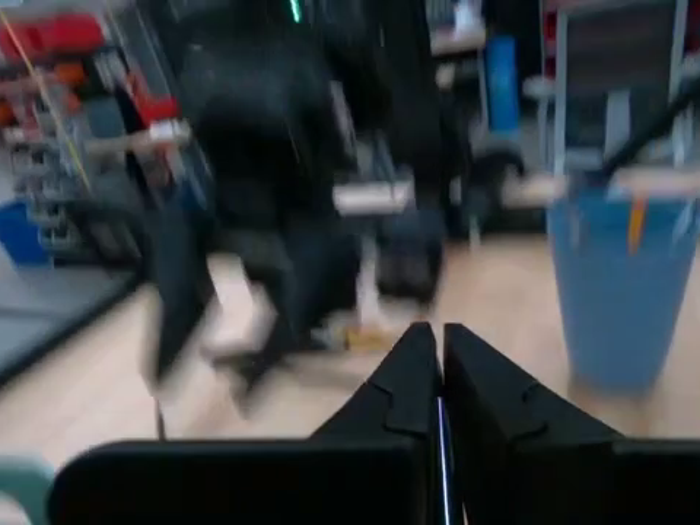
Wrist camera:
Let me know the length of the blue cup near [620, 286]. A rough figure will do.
Around 0.13 metres long.
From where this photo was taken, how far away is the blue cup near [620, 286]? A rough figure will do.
Roughly 0.26 metres.
